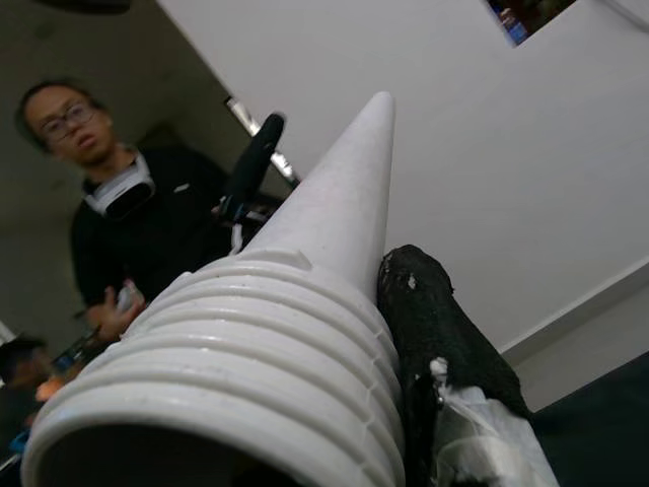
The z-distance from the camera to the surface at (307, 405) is 6.4 cm.
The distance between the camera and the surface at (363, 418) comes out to 6.7 cm.
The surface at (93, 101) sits 98.2 cm from the camera.
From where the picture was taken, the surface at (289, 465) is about 5.7 cm away.
